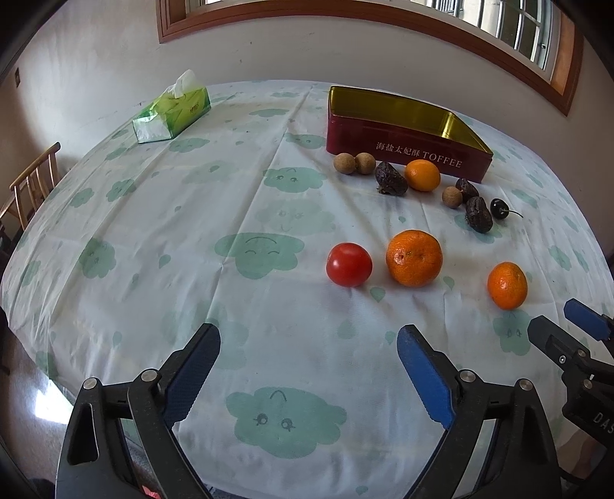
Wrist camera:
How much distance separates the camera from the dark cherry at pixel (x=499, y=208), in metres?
It's 0.21 metres away.
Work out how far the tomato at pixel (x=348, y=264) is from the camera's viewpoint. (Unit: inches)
6 inches or so.
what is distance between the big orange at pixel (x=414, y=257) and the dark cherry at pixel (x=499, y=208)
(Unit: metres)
Close to 0.18 metres.
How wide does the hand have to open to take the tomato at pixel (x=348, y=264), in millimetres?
Something like 31 millimetres.
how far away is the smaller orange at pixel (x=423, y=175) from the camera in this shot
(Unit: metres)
The depth is 0.22 metres.
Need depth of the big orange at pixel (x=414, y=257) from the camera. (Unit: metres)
Looks like 0.15 metres.
